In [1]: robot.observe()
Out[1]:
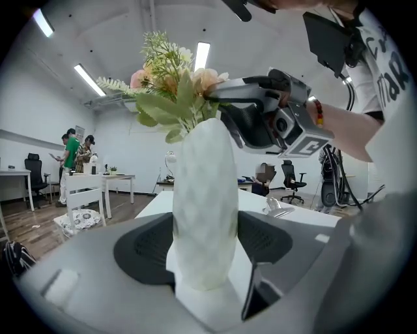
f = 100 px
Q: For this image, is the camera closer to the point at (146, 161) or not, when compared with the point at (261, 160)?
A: Yes.
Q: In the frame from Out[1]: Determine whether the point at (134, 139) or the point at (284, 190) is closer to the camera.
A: The nearer one is the point at (134, 139).
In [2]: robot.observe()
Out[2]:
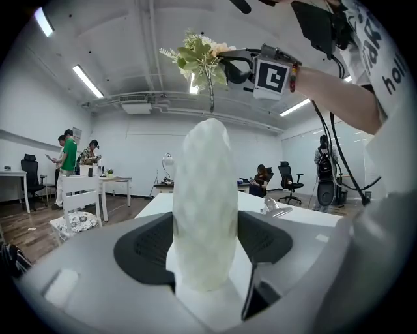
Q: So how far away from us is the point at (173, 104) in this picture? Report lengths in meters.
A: 3.00 meters or so.
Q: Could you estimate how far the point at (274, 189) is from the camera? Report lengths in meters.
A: Depth: 3.91 meters.
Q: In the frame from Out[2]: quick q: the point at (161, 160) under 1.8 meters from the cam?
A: No.
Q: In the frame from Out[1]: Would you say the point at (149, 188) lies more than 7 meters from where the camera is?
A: No.
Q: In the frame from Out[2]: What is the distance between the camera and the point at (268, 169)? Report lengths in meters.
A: Maybe 2.21 meters.
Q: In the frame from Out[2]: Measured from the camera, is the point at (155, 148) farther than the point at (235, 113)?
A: No.
